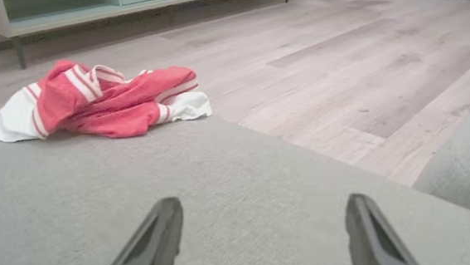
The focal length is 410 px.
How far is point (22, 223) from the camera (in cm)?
33.0
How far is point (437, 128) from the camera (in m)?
1.303
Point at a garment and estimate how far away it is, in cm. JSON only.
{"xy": [81, 100], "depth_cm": 45.0}
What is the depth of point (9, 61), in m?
1.869
